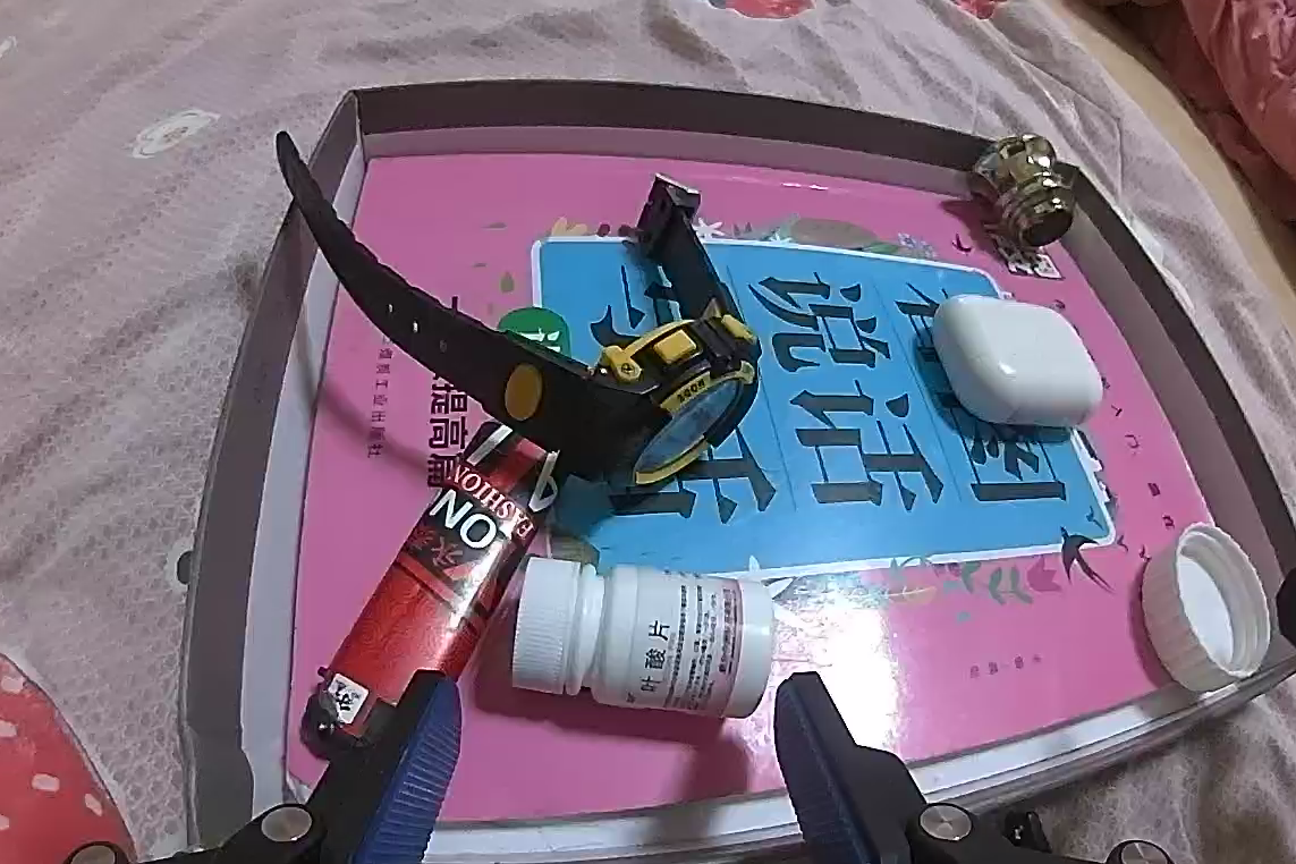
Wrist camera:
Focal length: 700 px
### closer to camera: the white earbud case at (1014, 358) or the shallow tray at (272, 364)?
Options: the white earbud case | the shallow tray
the shallow tray

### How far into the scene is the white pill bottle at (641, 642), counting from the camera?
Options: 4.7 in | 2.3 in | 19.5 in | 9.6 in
4.7 in

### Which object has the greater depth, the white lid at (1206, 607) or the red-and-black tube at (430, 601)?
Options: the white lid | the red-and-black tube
the white lid

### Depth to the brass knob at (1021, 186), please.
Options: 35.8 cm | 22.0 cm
22.0 cm

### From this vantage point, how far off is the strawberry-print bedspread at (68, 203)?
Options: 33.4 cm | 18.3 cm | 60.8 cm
18.3 cm

